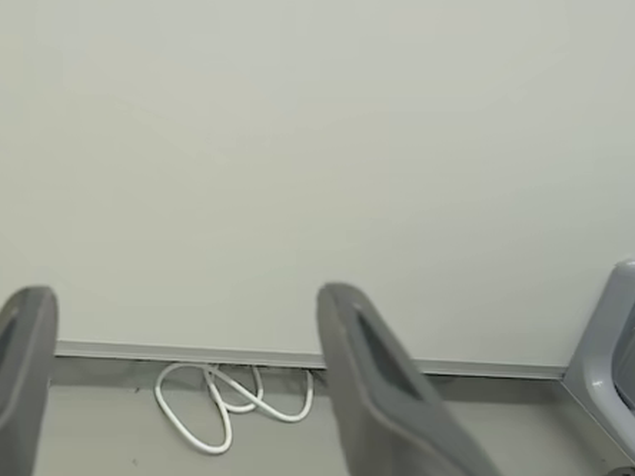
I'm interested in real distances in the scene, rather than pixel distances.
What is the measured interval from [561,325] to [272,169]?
42.9 cm

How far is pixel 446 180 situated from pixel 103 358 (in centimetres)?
43.3

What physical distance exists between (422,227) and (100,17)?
0.405m

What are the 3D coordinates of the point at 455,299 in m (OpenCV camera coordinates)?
(0.160, 0.073, 0.852)

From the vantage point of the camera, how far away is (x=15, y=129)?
642 mm

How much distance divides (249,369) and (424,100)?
0.413m

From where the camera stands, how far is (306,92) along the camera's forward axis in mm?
690

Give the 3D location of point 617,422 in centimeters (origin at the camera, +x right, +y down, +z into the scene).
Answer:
(35.2, 22.1, 87.9)

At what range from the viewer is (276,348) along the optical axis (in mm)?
833

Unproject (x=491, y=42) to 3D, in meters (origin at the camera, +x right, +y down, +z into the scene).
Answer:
(0.165, -0.189, 0.709)

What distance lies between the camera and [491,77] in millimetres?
727

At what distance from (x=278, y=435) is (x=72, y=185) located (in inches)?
14.91

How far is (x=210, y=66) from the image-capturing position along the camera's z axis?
65.8 centimetres

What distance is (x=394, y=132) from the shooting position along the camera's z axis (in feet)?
2.402

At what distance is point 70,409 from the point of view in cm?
77.5

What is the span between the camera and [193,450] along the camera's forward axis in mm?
765

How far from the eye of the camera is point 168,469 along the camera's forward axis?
0.733 meters

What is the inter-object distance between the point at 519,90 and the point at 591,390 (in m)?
0.407
